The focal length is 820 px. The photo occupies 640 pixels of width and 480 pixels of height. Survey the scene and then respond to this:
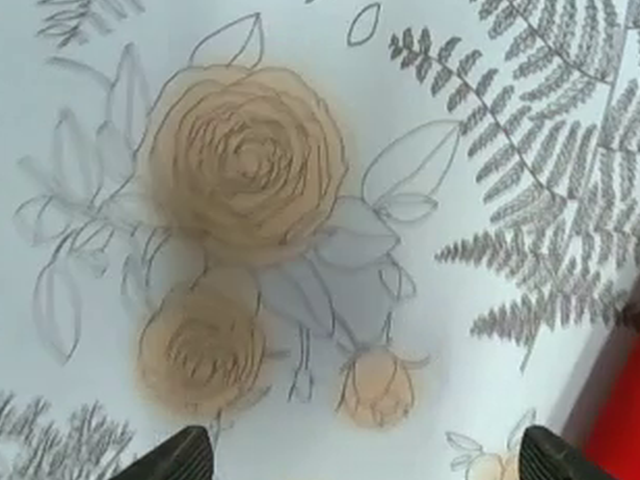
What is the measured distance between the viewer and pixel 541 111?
173mm

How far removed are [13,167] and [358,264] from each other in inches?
2.78

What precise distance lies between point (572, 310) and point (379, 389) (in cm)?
4.8

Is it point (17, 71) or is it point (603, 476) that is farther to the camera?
point (17, 71)

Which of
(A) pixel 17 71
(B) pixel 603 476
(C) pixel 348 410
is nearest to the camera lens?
(B) pixel 603 476

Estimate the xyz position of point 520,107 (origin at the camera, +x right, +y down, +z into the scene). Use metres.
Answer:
(0.042, -0.027, 0.172)

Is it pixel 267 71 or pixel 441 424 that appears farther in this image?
pixel 441 424

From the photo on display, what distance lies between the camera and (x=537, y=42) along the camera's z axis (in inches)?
6.70

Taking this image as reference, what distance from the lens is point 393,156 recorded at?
17.1cm

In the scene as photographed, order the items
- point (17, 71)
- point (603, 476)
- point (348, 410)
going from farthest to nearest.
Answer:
point (348, 410)
point (17, 71)
point (603, 476)

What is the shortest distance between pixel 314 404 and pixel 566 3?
0.100m

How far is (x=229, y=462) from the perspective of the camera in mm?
180

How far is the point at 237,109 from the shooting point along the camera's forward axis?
0.165m

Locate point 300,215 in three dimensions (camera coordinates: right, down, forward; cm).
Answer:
(-0.4, -0.5, 17.1)

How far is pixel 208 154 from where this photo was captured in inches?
6.55

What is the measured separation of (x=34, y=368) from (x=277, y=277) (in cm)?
5.4

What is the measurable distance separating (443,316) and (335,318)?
0.024 meters

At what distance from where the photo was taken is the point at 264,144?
6.60 inches

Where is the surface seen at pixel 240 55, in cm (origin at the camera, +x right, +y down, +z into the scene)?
(-1.5, -3.5, 16.4)

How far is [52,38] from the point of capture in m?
0.159

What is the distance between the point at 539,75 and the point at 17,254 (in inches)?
4.40

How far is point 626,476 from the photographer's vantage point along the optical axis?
18.5 cm
